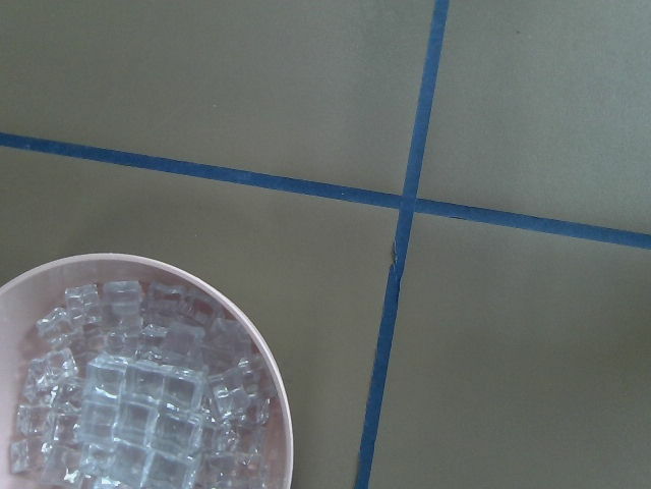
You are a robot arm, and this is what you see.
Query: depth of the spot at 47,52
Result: 36.2 cm
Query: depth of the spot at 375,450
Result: 33.3 cm
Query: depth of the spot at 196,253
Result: 34.7 cm
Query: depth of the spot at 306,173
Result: 34.4 cm
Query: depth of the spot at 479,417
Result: 32.9 cm
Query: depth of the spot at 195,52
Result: 35.4 cm
